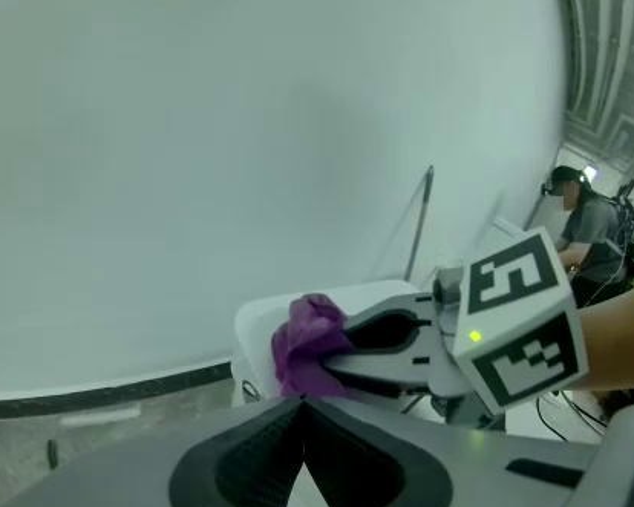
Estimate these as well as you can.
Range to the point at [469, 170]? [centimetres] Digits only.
94.7
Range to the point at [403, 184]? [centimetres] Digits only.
76.2
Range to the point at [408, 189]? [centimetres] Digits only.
78.4
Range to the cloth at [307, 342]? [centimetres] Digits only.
18.1
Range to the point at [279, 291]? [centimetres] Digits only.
69.6
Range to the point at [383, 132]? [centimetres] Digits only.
61.6
